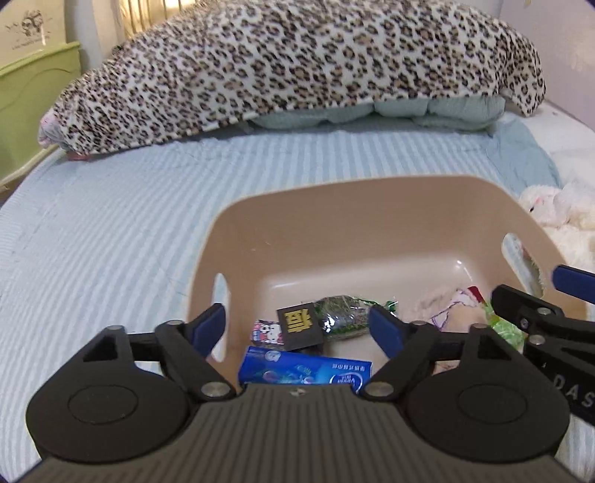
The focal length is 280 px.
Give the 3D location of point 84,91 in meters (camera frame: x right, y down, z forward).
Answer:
(-0.628, -0.443, 0.542)

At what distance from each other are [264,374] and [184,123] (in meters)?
0.62

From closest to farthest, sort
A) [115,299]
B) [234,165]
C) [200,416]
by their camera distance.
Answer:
[200,416] < [115,299] < [234,165]

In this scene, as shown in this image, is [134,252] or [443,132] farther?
[443,132]

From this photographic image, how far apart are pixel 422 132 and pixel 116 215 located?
2.242 ft

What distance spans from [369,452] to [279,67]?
2.035 ft

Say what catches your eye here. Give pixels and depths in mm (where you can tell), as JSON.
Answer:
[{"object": "leopard-print blanket", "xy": [298, 66], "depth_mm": 501}, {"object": "gold character", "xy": [300, 325]}, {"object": "blue box", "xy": [304, 371], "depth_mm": 176}, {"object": "small cartoon packet", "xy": [269, 333]}, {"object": "dark green packet", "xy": [344, 311]}, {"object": "beige plastic basket", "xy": [356, 223], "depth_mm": 285}]

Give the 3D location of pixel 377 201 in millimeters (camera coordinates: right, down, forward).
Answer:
(80, -42, 271)

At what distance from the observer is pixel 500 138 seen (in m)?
0.54

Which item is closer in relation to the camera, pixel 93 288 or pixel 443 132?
pixel 93 288

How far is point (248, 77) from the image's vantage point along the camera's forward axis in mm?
520

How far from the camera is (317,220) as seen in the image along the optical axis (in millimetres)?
280

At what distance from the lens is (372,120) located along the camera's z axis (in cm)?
64.3

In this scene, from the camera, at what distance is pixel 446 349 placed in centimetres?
8.3

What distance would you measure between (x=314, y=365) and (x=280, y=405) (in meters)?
0.13

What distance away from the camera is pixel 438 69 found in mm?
475

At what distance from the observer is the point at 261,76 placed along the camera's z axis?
51.8 cm

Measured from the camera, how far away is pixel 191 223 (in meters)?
0.40
